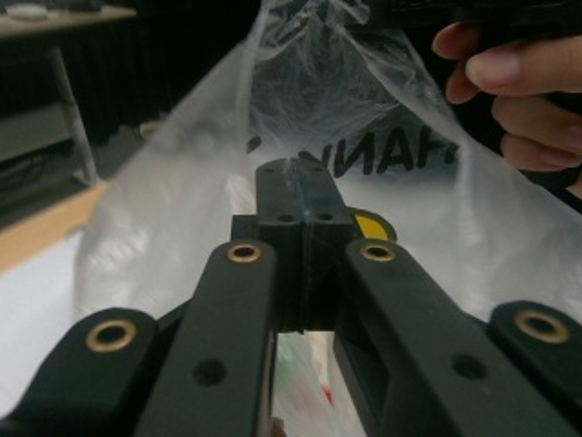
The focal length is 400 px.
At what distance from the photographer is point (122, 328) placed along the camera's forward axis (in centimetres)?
6.2

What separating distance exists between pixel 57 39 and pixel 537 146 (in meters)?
1.138

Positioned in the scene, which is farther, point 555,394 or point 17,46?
point 17,46

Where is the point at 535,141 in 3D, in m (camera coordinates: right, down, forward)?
(0.126, -0.040, 0.210)

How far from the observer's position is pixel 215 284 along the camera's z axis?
0.069 metres

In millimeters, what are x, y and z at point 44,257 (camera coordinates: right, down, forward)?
(-246, 39, 378)

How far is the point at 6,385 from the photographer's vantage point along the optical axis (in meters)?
0.269

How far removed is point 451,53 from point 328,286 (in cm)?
16.0

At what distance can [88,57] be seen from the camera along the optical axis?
178.0 cm

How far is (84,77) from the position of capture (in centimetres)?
179.9

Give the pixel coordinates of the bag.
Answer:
[175, 192]

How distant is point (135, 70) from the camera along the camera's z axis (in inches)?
69.74

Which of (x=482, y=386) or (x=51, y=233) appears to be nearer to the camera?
(x=482, y=386)

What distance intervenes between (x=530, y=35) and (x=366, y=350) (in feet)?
0.523

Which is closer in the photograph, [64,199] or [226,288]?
[226,288]

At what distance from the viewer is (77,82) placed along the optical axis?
178.6 centimetres

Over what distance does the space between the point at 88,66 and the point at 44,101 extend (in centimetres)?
34.5

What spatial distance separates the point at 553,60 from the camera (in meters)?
0.161
